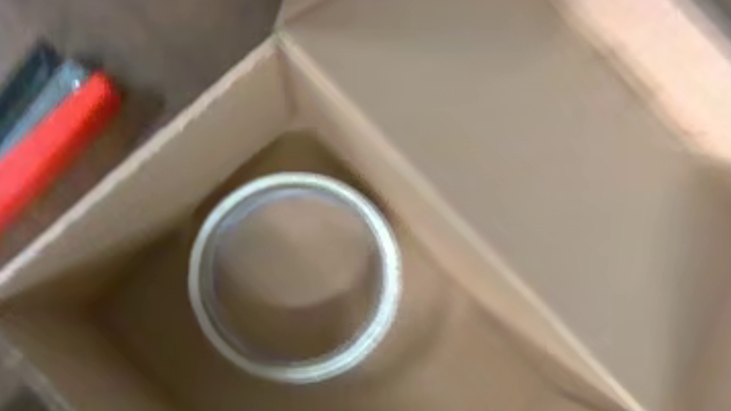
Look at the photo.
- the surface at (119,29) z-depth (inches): 12.9
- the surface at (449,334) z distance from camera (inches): 12.3
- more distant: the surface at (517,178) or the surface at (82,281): surface at (82,281)
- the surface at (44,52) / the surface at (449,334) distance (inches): 8.9
